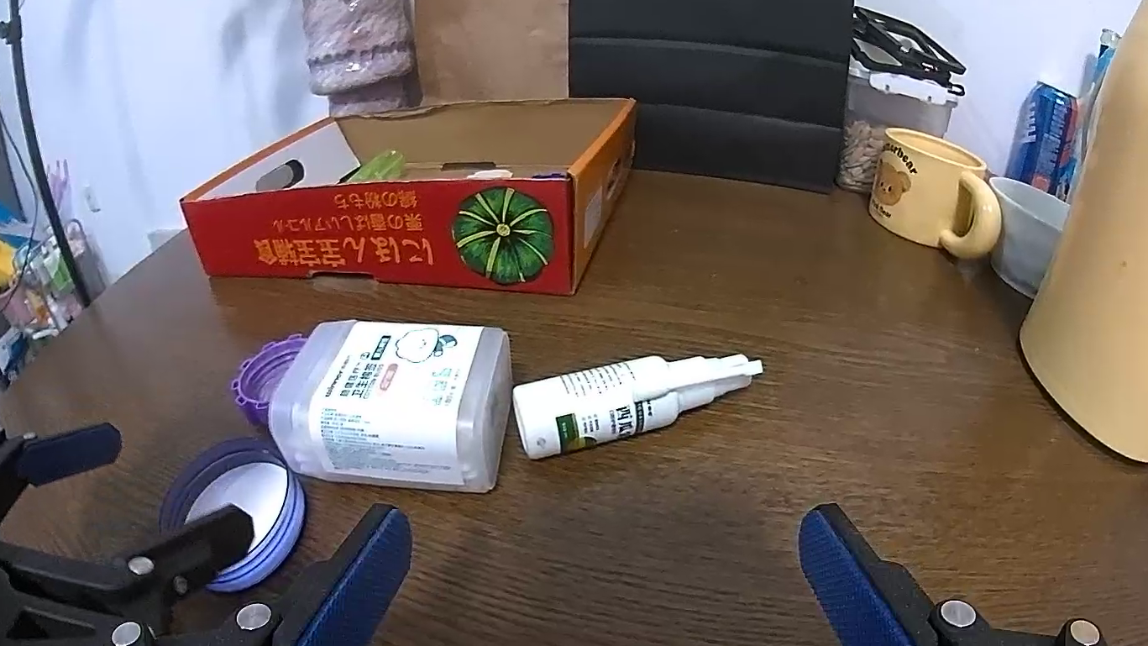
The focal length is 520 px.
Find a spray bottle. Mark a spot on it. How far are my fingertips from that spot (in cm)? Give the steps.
Where the fingertips would meet: pixel (611, 502), depth ≈ 12.9 cm
Spray bottle: pixel (615, 405), depth ≈ 18.3 cm
Forward = object depth - fingertip depth = 18.3 - 12.9 = 5.4 cm
Right of the fingertips ≈ 0.2 cm
Down from the fingertips ≈ -2.1 cm
Total distance = √(forward² + right² + down²) = √(5.4² + 0.2² + (-2.1)²) = 5.8 cm
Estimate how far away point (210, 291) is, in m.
0.307
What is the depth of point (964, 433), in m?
0.196
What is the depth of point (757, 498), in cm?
17.8
